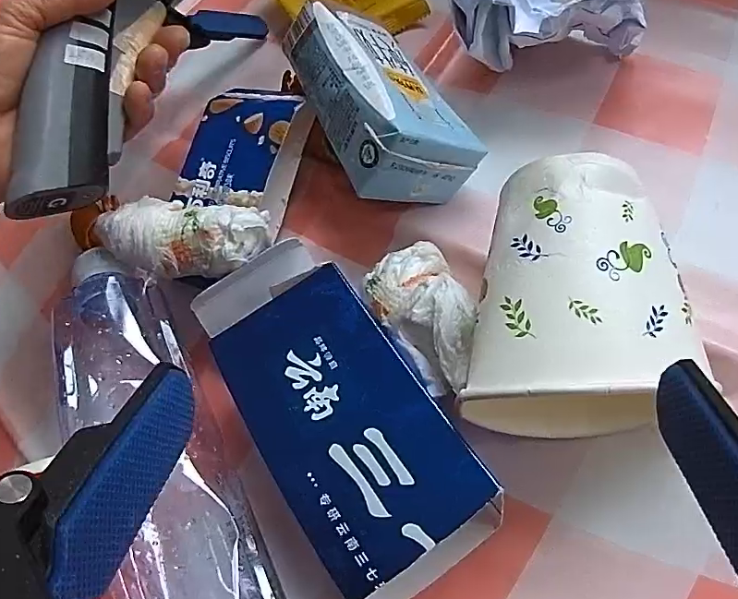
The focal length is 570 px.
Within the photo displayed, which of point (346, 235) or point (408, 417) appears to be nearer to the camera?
point (408, 417)

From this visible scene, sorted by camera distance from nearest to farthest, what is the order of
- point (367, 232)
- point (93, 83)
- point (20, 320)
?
point (93, 83), point (367, 232), point (20, 320)

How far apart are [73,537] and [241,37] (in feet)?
1.10

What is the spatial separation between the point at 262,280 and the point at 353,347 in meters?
0.06

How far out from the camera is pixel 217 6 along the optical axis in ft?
1.31

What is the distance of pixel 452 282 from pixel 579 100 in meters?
0.13

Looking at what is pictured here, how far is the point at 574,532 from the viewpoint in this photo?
0.17 meters

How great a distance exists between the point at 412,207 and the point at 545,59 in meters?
0.12

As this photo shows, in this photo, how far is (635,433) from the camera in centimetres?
18.2

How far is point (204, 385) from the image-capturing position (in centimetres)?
24.1

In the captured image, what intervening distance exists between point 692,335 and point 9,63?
26.1cm

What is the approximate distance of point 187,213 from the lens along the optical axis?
0.22 m

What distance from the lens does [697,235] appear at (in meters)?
0.21

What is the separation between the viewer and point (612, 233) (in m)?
0.16

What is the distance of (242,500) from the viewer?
200 mm

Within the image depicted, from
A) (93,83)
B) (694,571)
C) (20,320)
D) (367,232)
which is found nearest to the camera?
(694,571)

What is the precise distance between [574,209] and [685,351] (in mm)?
56

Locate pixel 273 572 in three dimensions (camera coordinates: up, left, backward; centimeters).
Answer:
(-9.7, 3.5, -18.3)

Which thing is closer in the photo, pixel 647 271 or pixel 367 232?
pixel 647 271

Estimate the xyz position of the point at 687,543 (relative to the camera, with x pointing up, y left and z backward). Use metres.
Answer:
(-0.088, -0.104, -0.159)

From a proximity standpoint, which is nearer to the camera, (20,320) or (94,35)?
(94,35)

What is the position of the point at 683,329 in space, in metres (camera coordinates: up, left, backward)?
(-0.012, -0.093, -0.152)

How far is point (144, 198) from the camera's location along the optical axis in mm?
241
